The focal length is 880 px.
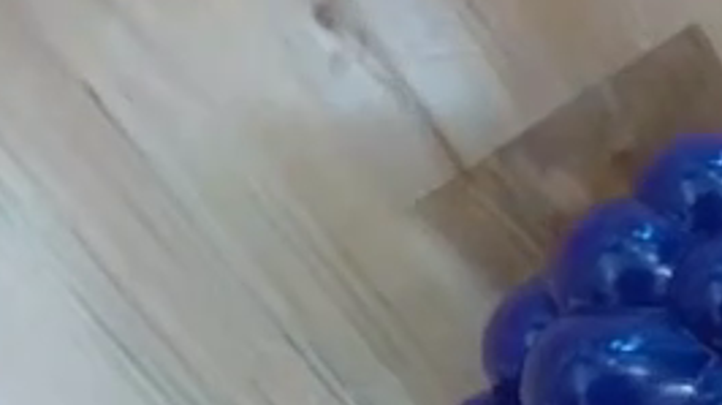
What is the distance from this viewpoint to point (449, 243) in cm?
11.1

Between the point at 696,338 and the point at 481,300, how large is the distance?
0.04 m

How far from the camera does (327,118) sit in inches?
4.37

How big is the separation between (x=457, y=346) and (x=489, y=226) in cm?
1.7

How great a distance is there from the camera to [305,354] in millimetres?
119

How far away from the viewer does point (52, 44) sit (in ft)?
0.39

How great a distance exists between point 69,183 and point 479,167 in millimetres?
52

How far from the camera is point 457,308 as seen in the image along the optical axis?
0.11 metres

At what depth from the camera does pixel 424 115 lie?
0.11m

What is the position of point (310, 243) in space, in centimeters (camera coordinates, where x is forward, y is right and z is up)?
(11.5, -0.6, -0.5)

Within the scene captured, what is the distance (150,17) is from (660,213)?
64 millimetres

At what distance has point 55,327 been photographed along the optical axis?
128mm

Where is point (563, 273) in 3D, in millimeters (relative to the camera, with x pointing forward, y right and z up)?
(88, 21, -7)

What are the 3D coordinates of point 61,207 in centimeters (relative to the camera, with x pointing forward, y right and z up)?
(12.3, -3.7, -0.1)

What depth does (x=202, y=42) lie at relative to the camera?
113mm

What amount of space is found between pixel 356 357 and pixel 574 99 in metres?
0.04

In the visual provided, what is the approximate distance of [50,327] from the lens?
12.8 centimetres
